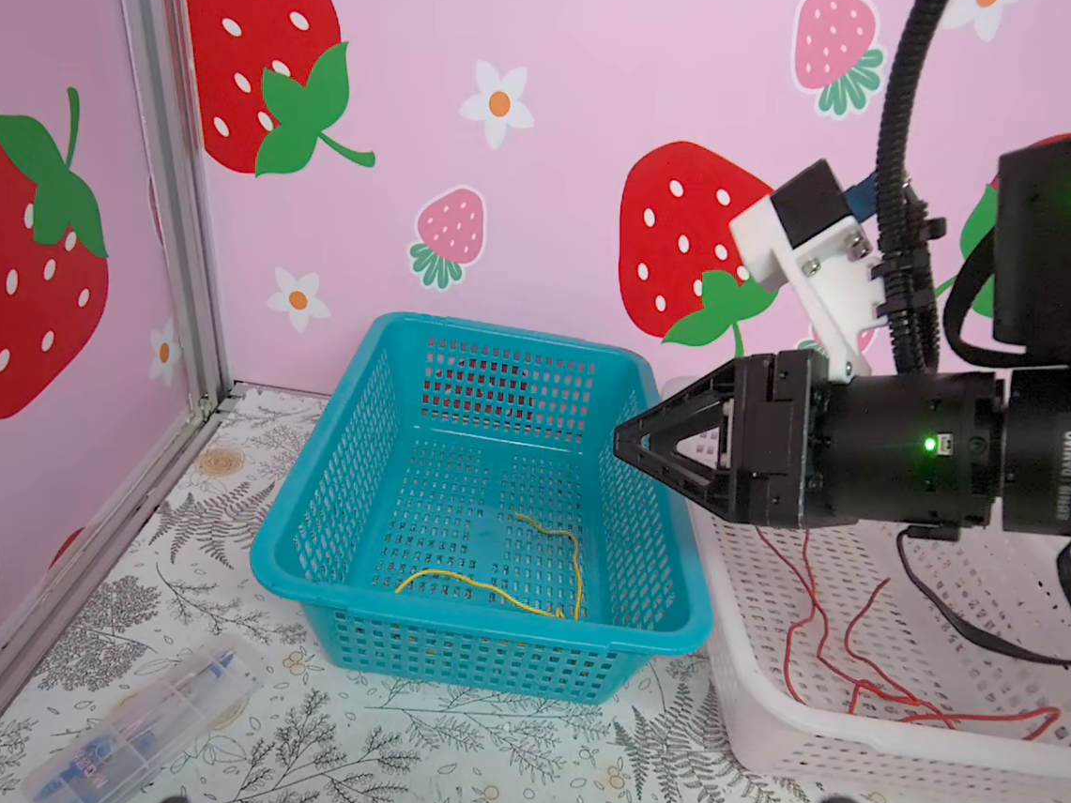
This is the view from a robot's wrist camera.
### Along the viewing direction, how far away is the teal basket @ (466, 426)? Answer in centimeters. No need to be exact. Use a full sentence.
Measured from the camera, the teal basket @ (466, 426) is 64 centimeters away.

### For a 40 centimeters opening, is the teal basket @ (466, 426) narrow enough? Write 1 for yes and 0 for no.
1

